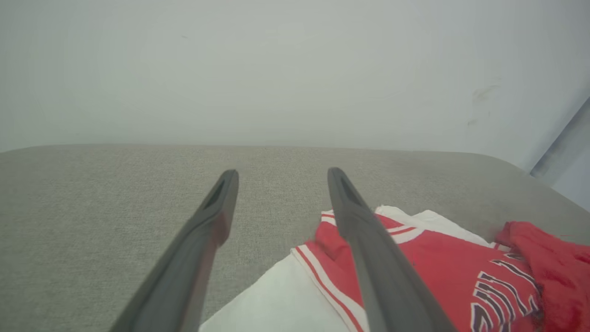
From the viewpoint of this photo, the surface at (131, 187) is 28.6 cm away.
The camera's distance to the surface at (331, 45) is greater than its distance to the surface at (184, 18) by 8.0 cm.
Of the surface at (71, 293) and the surface at (197, 143), the one nearer the lens is the surface at (71, 293).
The segment joining the surface at (71, 293) and the surface at (81, 20) has a length of 49.6 cm.
